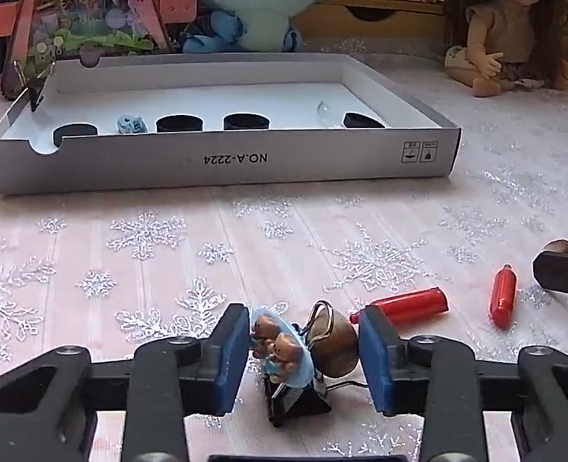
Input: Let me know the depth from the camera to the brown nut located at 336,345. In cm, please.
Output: 15.2
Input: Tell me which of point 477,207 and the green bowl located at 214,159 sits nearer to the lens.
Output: No green bowl in view
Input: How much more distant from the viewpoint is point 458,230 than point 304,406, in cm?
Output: 11.9
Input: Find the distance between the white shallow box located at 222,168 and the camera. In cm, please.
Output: 29.7
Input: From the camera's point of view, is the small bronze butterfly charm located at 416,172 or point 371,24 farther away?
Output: Not in frame
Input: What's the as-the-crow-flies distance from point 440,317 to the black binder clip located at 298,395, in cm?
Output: 8.6
